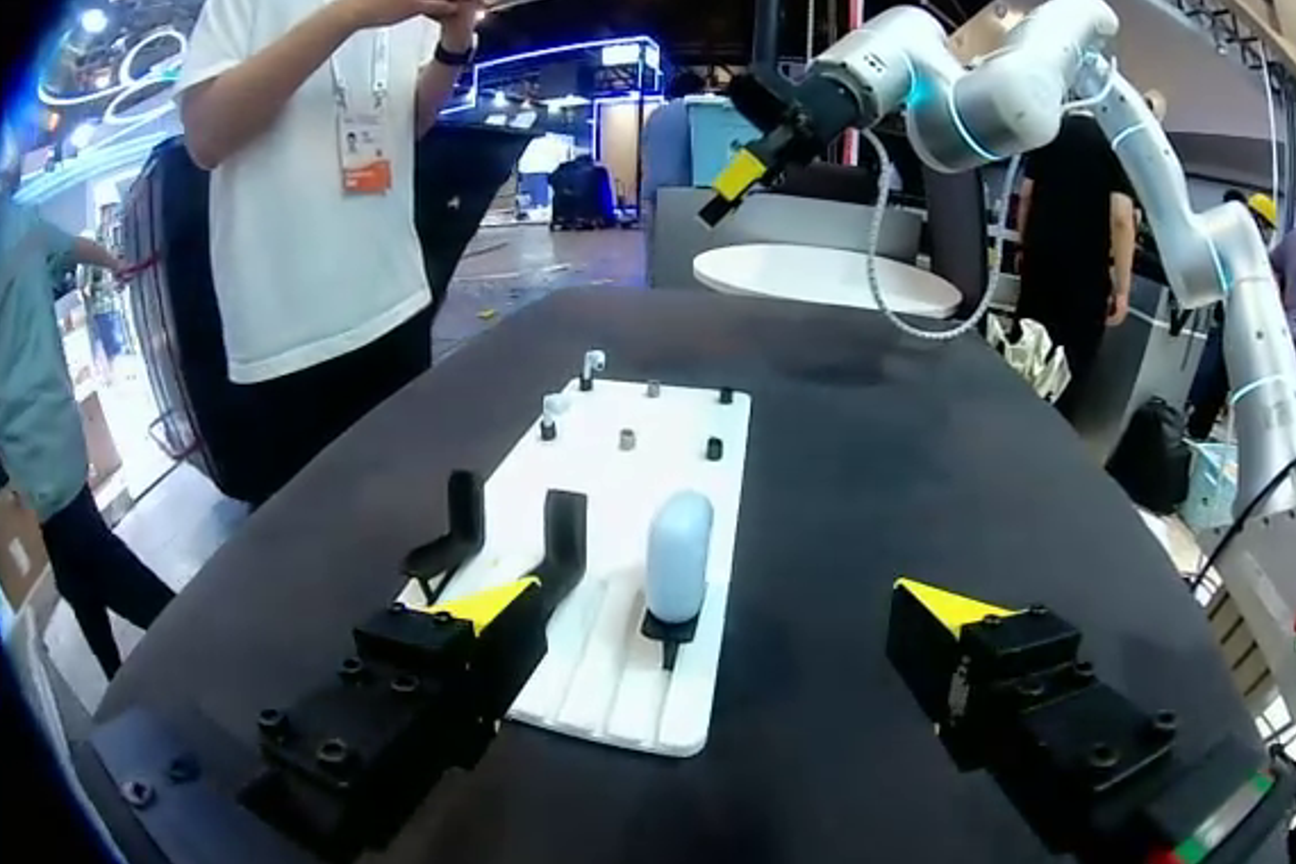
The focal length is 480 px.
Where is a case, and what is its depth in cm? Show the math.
Pixel: (676, 549)
Edges: (645, 577), (707, 583)
Apparent size = sqrt((707 - 645)^2 + (583 - 577)^2) = 62 px
Actual size: about 2.3 cm
Depth = focal length * actual size / apparent size = 480 * 2.3 / 62 = 17.8 cm
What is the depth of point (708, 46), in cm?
483.2
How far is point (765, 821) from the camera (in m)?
0.118
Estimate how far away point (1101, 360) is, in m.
1.529
